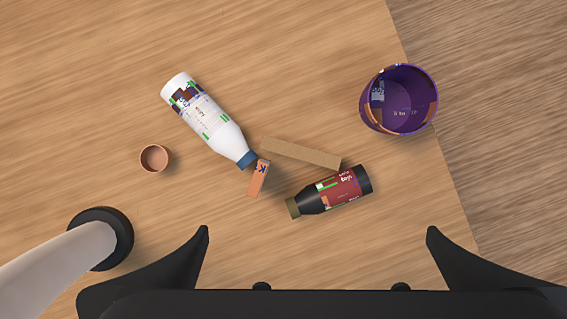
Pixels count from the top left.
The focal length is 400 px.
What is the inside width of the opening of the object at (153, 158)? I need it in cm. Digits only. 3.6
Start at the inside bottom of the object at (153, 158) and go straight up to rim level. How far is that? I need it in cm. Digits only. 2.3
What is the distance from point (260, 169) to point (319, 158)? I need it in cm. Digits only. 9.6
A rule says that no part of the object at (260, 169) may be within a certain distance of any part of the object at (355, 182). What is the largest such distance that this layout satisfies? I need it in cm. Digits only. 3.6
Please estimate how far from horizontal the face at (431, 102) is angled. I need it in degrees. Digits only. 88
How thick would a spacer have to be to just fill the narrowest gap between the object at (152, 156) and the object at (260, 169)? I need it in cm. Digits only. 11.7
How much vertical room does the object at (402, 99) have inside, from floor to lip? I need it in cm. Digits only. 7.9
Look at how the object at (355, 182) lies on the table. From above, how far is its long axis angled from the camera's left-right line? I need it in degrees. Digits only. 22
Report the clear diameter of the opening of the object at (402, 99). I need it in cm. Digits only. 8.3
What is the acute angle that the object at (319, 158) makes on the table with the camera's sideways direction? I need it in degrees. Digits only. 16
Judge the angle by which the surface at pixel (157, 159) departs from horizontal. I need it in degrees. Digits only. 0
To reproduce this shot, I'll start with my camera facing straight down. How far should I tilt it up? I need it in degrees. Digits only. 2
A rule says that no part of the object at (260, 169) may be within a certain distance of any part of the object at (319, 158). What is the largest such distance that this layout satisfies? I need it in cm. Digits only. 1.2
